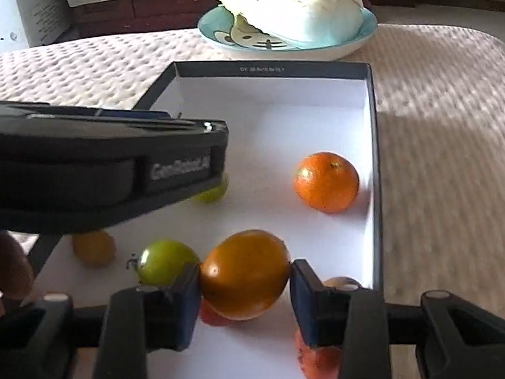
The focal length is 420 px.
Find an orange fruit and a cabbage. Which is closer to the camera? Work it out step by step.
Orange fruit: at (326, 181), depth ~ 24.5 cm
Cabbage: at (297, 7), depth ~ 40.4 cm
Depths: 24.5 < 40.4
Answer: orange fruit
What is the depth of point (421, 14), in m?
1.96
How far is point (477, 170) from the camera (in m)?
0.28
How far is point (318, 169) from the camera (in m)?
0.25
